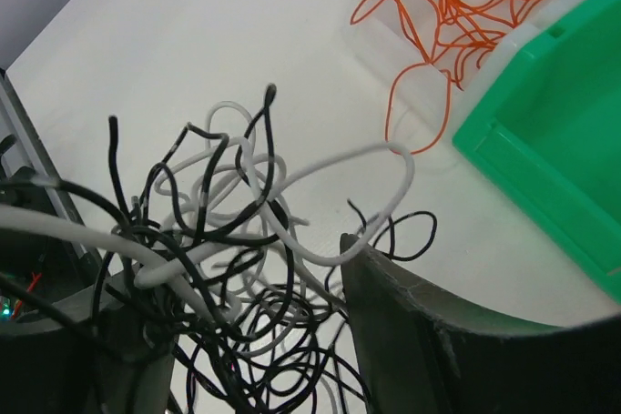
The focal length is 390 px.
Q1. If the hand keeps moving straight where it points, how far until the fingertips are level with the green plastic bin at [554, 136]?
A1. 10.3 cm

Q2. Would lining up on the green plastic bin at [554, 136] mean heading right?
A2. yes

